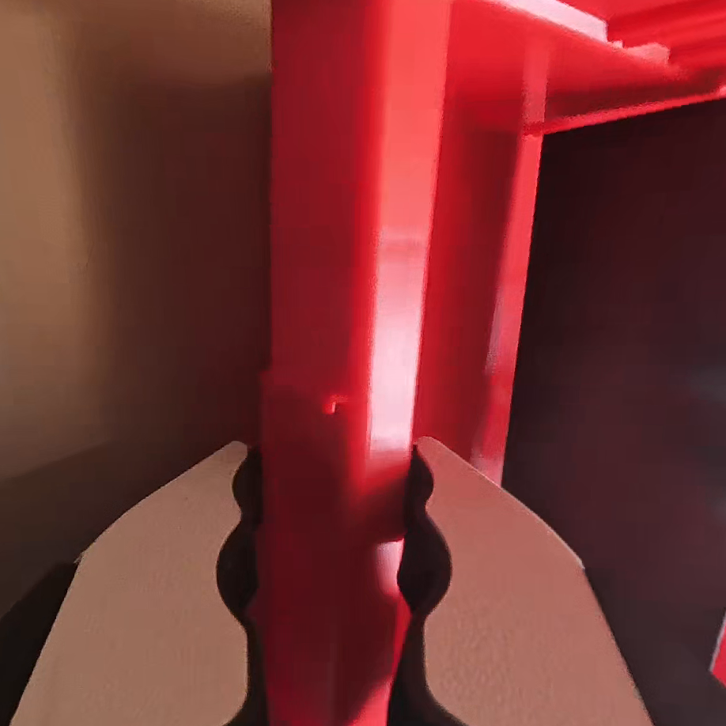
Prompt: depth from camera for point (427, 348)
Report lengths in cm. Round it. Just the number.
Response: 17

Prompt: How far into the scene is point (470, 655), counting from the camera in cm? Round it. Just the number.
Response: 7

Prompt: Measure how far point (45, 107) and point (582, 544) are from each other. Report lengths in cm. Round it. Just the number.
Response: 16

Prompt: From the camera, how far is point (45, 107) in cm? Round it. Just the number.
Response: 12

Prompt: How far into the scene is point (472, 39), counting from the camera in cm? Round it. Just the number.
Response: 12

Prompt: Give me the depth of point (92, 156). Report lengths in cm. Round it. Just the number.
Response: 12

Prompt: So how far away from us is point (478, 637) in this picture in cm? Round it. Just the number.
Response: 8

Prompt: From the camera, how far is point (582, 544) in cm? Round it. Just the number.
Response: 17

